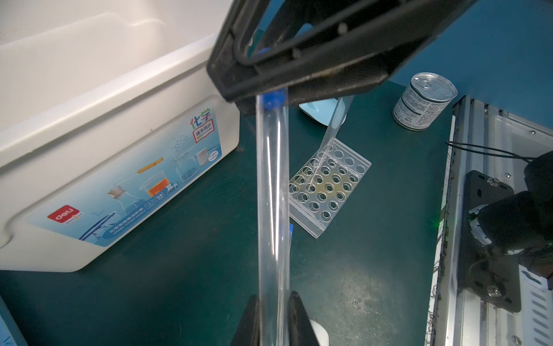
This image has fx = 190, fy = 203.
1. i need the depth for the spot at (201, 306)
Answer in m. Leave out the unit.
0.220
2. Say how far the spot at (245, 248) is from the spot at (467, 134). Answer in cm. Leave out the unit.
46.3
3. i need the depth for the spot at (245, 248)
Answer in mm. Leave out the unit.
251
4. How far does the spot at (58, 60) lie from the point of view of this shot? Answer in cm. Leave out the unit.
23.5
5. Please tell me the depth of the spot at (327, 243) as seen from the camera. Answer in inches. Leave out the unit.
10.4
